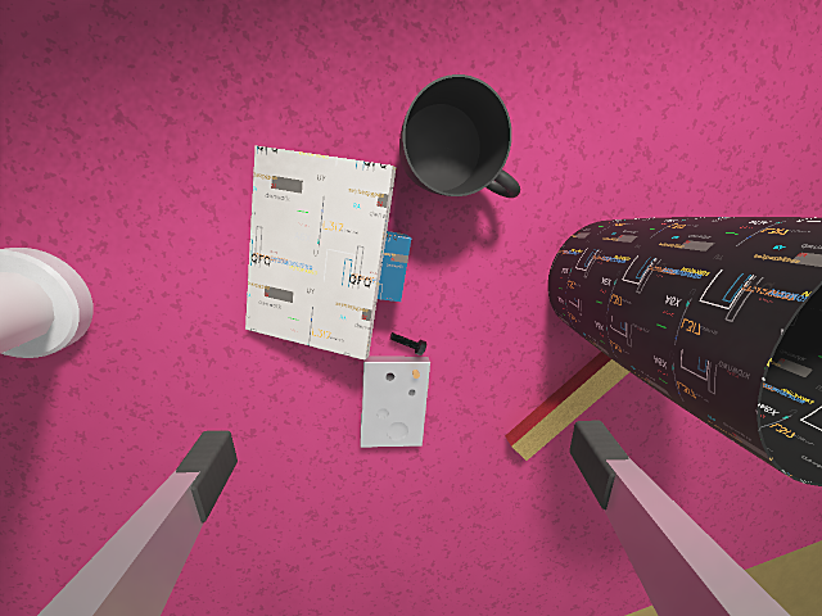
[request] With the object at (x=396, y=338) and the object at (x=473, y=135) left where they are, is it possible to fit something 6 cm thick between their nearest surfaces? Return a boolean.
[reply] True
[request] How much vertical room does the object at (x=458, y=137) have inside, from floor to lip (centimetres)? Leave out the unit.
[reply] 6
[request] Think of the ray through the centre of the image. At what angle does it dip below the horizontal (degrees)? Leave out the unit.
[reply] 72
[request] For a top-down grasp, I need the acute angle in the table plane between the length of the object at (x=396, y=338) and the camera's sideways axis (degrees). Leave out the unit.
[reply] 25
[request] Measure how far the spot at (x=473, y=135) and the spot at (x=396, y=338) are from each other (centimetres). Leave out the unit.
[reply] 19
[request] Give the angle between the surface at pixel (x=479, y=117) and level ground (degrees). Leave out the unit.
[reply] 85
